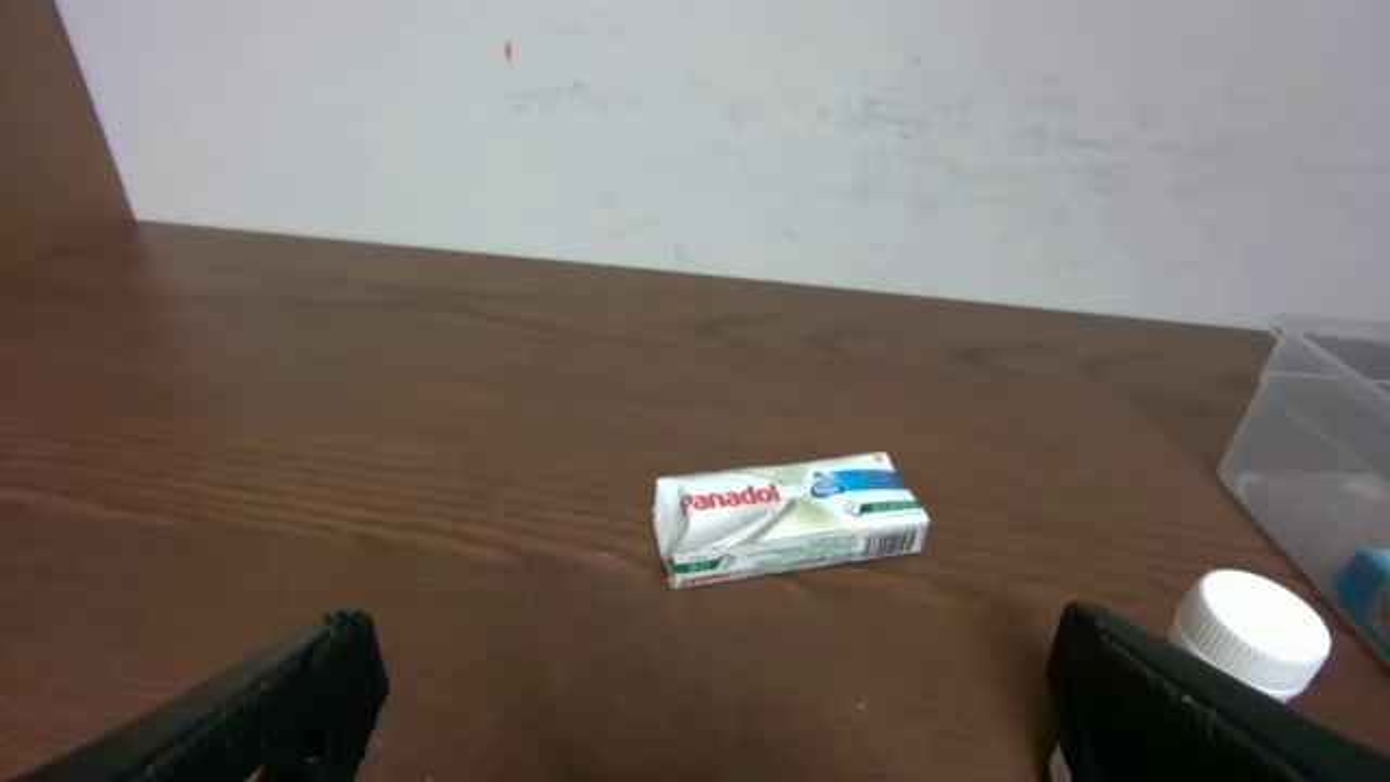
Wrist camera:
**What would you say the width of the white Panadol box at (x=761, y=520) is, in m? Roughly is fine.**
around 0.05 m

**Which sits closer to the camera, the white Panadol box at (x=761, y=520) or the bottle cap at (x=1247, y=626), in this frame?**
the bottle cap

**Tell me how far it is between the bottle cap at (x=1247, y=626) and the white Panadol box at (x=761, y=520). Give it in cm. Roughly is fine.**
around 18 cm

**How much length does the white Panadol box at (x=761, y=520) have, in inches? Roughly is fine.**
around 5 in

